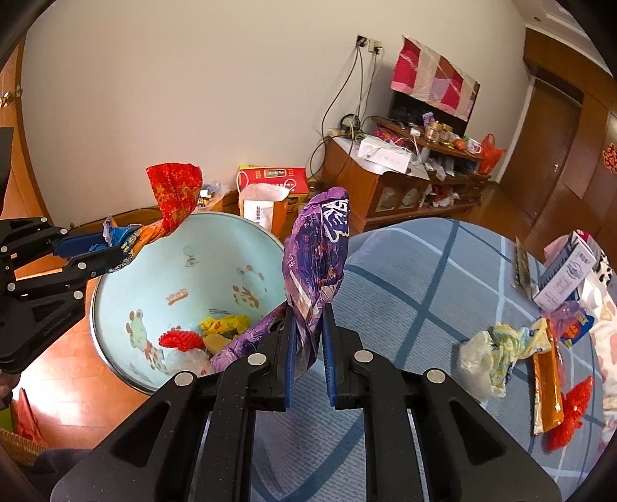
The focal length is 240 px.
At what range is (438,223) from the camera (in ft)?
1.052

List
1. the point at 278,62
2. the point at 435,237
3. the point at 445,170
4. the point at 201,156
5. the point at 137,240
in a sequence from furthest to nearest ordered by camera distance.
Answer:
1. the point at 445,170
2. the point at 201,156
3. the point at 278,62
4. the point at 435,237
5. the point at 137,240

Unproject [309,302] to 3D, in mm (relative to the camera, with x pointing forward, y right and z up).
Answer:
(110, 2, -23)

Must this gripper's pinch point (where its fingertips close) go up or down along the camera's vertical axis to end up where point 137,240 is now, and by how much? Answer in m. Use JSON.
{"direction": "up", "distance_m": 0.048}

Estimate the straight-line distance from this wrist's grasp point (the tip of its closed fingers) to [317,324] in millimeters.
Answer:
23

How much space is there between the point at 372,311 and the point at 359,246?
11.1 cm

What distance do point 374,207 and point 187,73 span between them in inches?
45.85

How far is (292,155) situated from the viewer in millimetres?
1311

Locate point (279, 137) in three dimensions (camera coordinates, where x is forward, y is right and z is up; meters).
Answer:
(1.200, -0.141, 0.644)

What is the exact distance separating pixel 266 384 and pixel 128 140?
4.246 feet

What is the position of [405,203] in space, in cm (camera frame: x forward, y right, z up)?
(127.2, 57.7, 29.3)

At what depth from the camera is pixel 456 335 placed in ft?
0.634

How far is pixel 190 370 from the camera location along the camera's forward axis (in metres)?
0.290

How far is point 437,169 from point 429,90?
0.533 m

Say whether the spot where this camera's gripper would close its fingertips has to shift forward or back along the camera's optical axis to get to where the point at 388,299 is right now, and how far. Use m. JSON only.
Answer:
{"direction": "forward", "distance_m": 0.081}

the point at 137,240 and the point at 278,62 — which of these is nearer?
the point at 137,240

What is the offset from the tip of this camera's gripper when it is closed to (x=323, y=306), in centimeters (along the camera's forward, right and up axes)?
(-1.9, 0.8, 1.2)

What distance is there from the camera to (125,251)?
16.1 cm

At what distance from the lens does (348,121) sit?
4.096ft

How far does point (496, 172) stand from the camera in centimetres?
260.2

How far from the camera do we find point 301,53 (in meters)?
0.891

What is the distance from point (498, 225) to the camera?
71.59 inches

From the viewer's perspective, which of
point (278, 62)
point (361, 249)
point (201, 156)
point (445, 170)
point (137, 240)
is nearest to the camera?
point (137, 240)

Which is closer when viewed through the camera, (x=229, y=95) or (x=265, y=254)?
(x=265, y=254)

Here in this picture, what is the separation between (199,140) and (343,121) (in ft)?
2.715

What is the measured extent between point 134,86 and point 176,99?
0.782ft

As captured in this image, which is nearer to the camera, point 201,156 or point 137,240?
point 137,240
